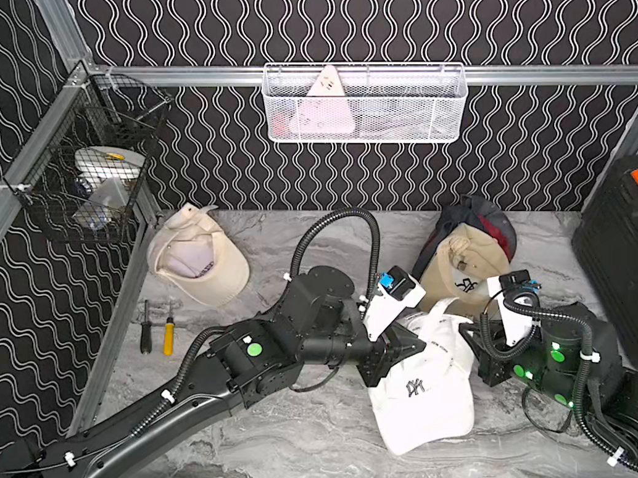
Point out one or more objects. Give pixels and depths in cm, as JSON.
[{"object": "cream cap with text", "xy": [189, 251], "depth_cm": 113.8}, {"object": "pink triangle card", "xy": [313, 116], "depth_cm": 89.3}, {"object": "black tool case", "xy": [637, 243], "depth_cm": 89.1}, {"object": "aluminium back crossbar", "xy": [100, 74], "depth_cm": 92.7}, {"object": "black wire basket", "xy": [93, 163], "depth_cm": 80.9}, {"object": "grey and red cap", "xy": [484, 215], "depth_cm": 116.6}]
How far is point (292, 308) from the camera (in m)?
0.509
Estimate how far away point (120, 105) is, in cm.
100.6
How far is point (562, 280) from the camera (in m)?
1.101
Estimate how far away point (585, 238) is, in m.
1.076
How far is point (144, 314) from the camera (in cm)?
102.5
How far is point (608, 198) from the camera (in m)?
0.983
